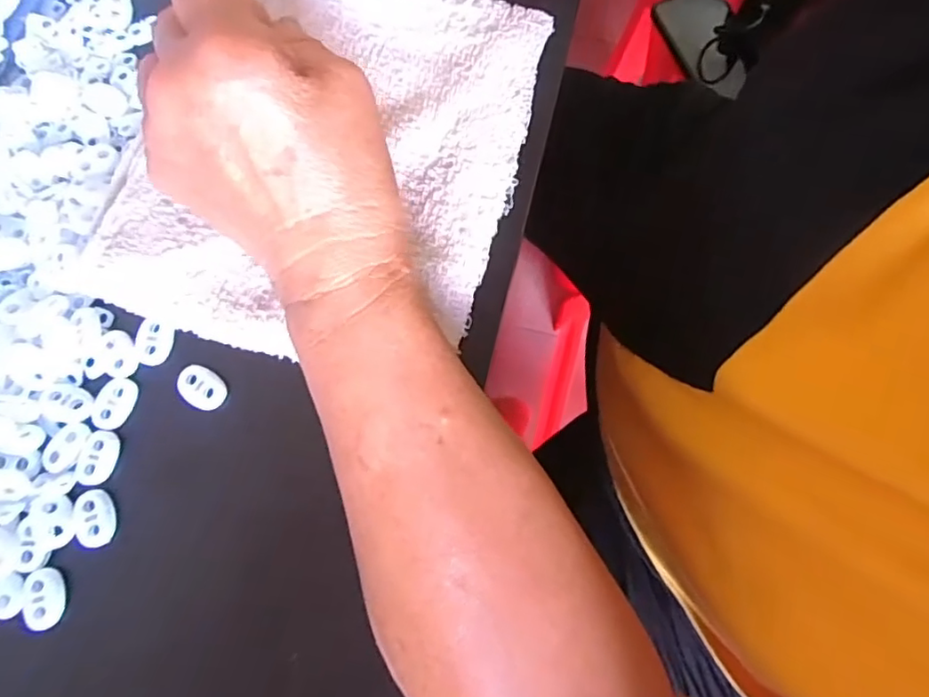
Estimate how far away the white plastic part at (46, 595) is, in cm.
24.2
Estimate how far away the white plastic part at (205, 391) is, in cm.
26.1
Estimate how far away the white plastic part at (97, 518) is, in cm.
24.9
